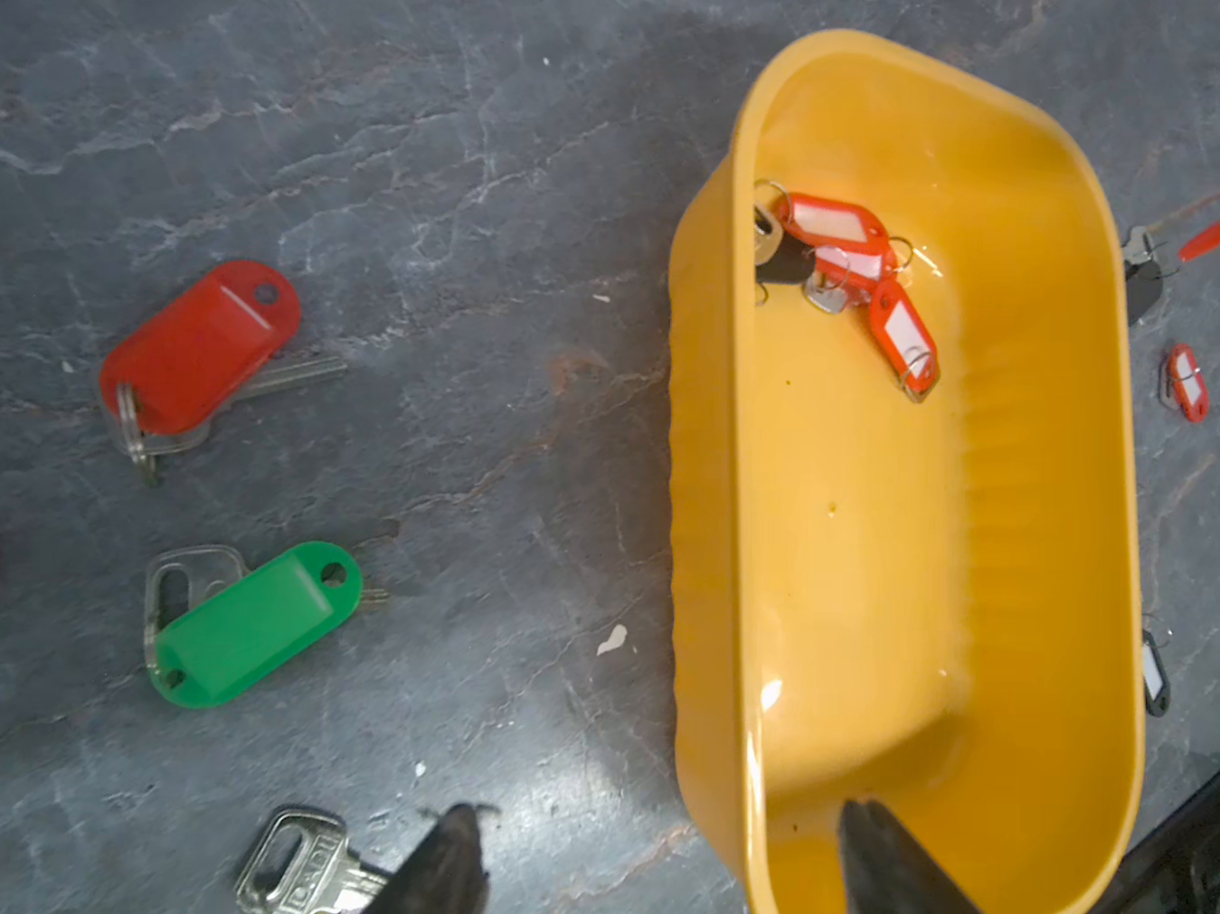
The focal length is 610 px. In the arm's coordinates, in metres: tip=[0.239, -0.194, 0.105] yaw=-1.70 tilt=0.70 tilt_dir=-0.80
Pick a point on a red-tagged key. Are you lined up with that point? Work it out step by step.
Red-tagged key: pixel (183, 363)
Where the gripper would land if lowered straight down: (512, 682)
Gap right in the image ≈ -0.081 m
Gap up in the image ≈ 0.081 m
Image right, in the arm's axes = (cos(yaw), sin(yaw)) = (cos(-1.70), sin(-1.70)) = (-0.129, -0.992)
Image up, in the arm's axes = (-sin(yaw), cos(yaw)) = (0.992, -0.129)
Move = gap right * image right + gap up * image up = -0.081 * (-0.129, -0.992) + 0.081 * (0.992, -0.129) = (0.091, 0.070) m
Target = tip + move = (0.239, -0.194) + (0.091, 0.070) = (0.330, -0.124) m
Distance to move = sqrt(0.091^2 + 0.070^2) = 0.115 m
Lined up (within 0.02 m)? 0.115 >= 0.02, so no
